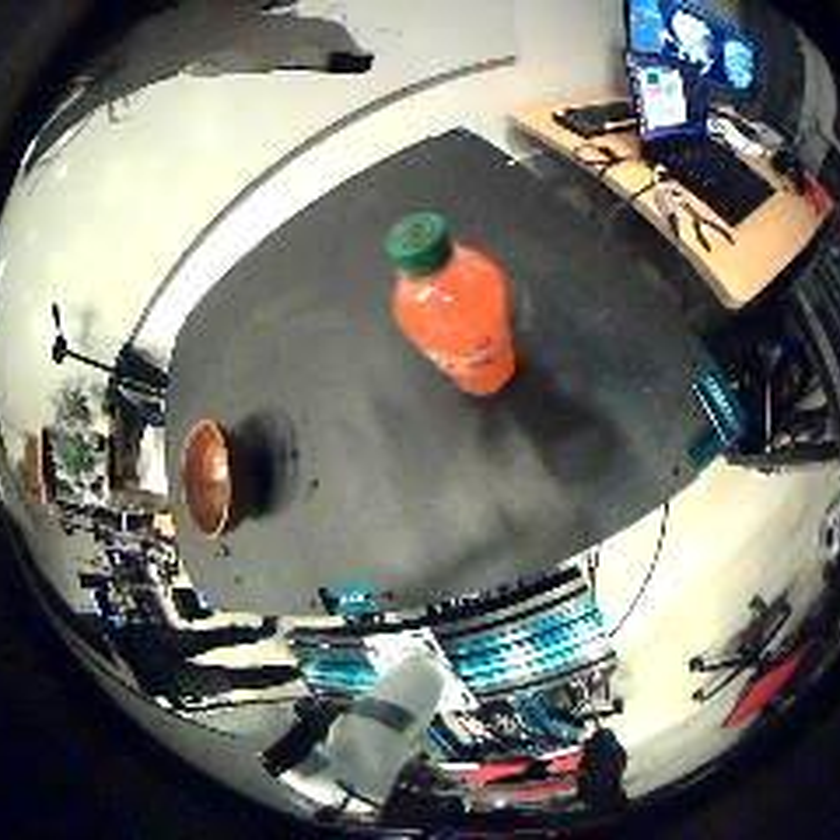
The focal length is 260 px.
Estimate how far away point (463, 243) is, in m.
0.412
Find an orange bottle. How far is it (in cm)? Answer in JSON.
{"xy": [449, 288], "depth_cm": 13.9}
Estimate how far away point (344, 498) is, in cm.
30.7
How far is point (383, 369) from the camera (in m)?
0.366
